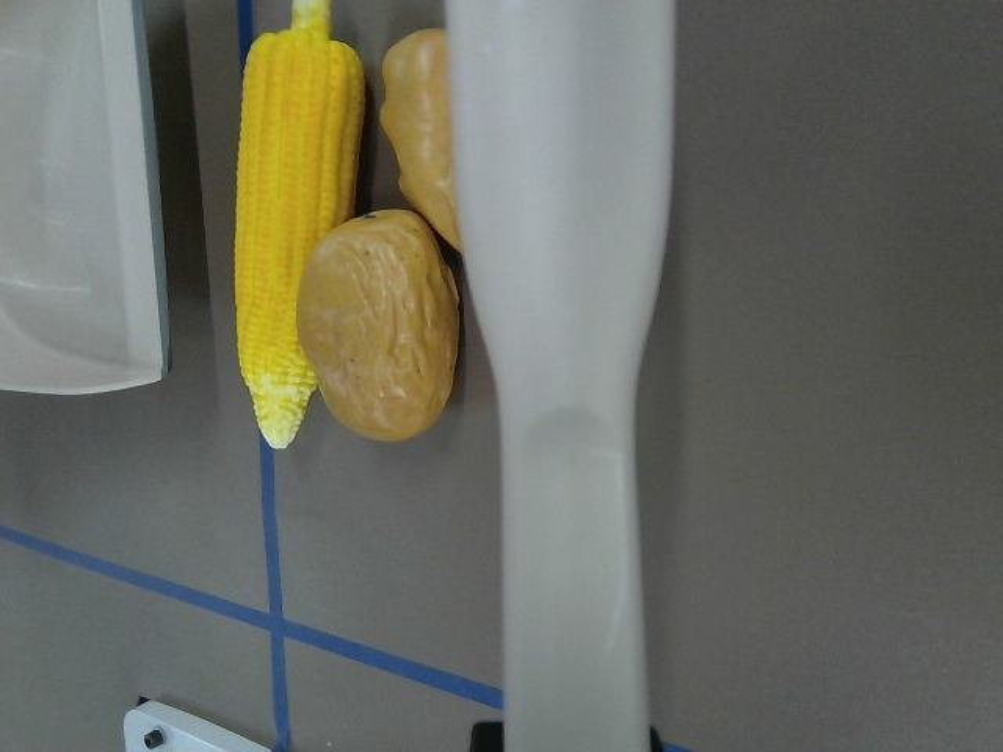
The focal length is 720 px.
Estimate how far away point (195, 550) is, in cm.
43.1
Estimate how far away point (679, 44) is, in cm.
25.5
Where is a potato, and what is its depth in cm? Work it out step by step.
Pixel: (378, 314)
Edges: (378, 212), (378, 439)
Size in pixels = 439 - 212 = 227 px
Actual size ≈ 9.0 cm
Depth = focal length · actual size / size in pixels = 720 · 9.0 / 227 = 28.5 cm
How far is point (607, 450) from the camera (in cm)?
12.4
